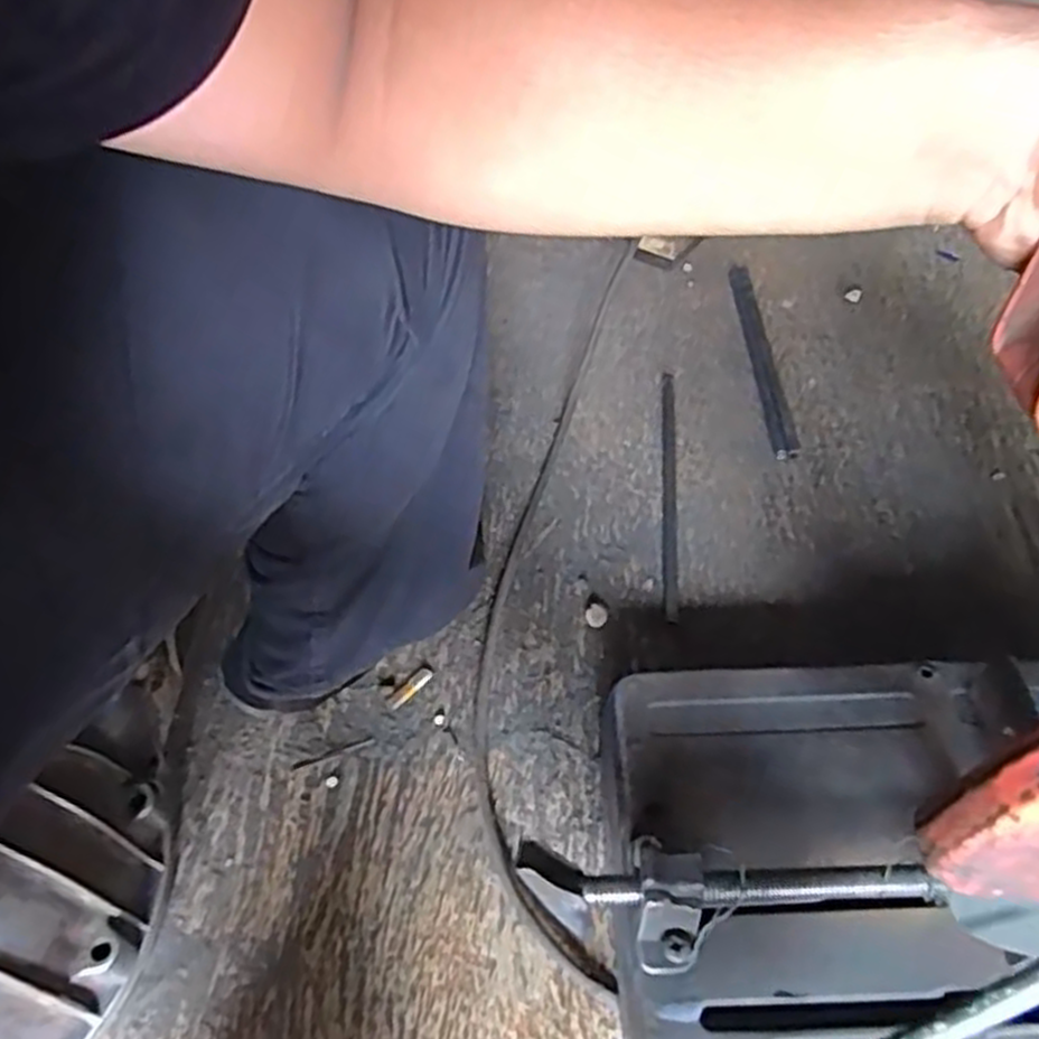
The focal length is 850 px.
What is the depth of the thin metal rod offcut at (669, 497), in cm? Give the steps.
Opposite edges: (667, 372), (670, 623)
Physical span ≈ 23.8 cm
Span in the image = √((670 − 667)² + (623 − 372)²) = 251 px
Depth = focal length × physical span ÷ span in the image = 850 × 23.8 ÷ 251 = 80.6 cm
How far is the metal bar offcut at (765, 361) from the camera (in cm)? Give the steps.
Opposite edges: (736, 264), (788, 458)
Physical span ≈ 21.5 cm
Span in the image = √((788 − 736)² + (458 − 264)²) = 201 px
Depth = focal length × physical span ÷ span in the image = 850 × 21.5 ÷ 201 = 90.9 cm
